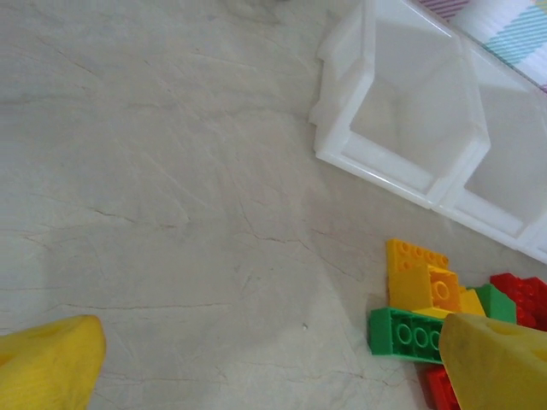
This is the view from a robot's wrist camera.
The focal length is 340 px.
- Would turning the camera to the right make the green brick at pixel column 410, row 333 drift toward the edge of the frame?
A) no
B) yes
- A)
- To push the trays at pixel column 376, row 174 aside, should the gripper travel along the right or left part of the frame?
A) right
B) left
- A)
